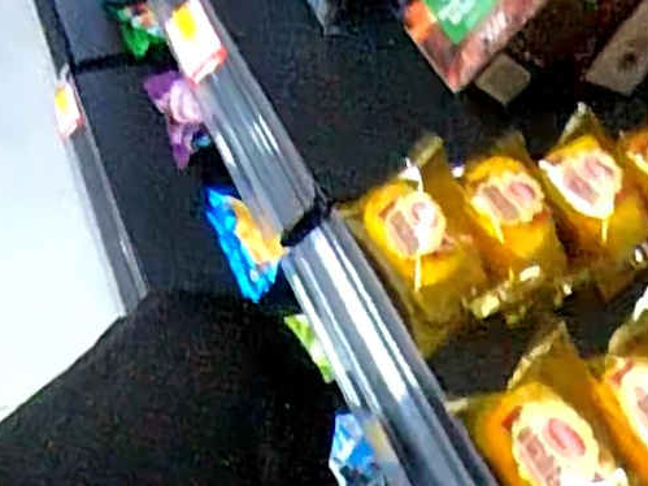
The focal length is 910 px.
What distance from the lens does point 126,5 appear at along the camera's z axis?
1152mm

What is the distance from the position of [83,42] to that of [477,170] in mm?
882

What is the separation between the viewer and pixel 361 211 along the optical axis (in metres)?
0.514

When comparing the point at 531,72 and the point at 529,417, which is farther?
the point at 531,72

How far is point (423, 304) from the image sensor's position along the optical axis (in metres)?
0.474

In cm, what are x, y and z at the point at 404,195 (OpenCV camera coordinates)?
(4.4, -2.6, 49.3)

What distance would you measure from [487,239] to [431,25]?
19.8 centimetres

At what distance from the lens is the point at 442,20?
1.950ft

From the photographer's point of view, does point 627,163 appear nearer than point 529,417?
No

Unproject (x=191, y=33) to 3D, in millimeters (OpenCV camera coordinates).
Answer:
(-101, -160, 692)

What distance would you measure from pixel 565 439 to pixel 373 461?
1.199 ft

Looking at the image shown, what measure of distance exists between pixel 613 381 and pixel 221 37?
1.297 ft

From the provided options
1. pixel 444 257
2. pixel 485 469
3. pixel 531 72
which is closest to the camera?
pixel 485 469

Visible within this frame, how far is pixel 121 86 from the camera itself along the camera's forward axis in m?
1.135

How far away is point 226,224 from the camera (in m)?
0.958

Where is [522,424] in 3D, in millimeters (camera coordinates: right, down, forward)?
(87, 79, 396)

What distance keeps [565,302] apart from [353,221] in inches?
4.95

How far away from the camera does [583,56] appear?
0.593 meters

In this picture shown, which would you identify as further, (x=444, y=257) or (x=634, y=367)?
(x=444, y=257)

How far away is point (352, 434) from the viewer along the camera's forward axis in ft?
2.428

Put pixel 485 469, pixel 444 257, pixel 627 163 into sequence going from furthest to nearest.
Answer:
pixel 627 163 → pixel 444 257 → pixel 485 469

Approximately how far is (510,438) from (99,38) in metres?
0.980

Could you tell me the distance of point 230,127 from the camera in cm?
66.8
